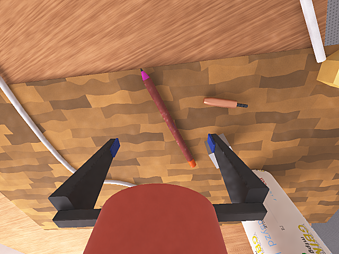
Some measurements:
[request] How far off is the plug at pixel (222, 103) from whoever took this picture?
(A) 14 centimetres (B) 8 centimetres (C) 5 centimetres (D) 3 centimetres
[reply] (A)
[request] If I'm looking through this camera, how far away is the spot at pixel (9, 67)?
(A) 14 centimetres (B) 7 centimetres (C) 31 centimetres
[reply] (A)
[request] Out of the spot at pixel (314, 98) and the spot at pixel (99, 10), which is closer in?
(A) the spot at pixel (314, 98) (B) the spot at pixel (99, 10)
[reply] (B)
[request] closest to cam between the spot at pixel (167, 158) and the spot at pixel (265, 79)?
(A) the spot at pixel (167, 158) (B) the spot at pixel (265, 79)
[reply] (B)
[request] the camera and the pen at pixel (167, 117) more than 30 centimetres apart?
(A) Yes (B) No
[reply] (B)
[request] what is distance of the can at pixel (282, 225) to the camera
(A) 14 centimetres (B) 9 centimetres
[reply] (A)
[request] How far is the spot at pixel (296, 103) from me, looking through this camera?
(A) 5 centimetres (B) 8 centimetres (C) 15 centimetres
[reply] (C)
